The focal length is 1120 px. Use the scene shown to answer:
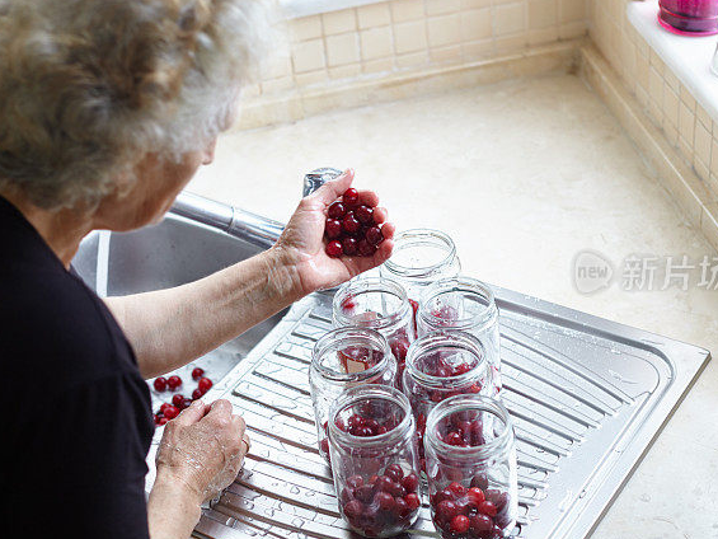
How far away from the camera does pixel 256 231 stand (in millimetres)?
1779

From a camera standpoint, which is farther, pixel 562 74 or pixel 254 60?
pixel 562 74

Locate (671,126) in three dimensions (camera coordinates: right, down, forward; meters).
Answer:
(0.56, -0.25, 1.99)

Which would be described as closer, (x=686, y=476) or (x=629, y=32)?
(x=686, y=476)

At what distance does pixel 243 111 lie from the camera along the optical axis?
91.5 inches

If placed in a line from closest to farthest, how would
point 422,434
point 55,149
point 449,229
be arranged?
point 55,149
point 422,434
point 449,229

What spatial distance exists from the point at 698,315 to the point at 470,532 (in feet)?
1.95

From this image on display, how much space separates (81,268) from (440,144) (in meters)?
0.75

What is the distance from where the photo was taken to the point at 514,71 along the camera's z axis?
2.39 m

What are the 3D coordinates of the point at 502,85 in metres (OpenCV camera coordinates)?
(0.31, -0.39, 2.38)

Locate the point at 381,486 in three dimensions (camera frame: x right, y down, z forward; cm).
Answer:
(3, 25, 130)

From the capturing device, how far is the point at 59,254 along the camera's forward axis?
1139mm

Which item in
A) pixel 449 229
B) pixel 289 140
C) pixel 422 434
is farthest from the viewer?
pixel 289 140

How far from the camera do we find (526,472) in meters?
1.39

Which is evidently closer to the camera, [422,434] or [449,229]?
[422,434]

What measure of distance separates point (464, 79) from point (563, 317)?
0.89 m

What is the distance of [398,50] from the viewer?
2348 millimetres

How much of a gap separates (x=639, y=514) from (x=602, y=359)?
0.27 metres

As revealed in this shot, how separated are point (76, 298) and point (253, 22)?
30cm

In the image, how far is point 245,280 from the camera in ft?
4.79

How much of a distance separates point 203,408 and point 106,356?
47cm

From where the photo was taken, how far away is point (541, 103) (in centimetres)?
230

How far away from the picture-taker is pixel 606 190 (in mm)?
2001
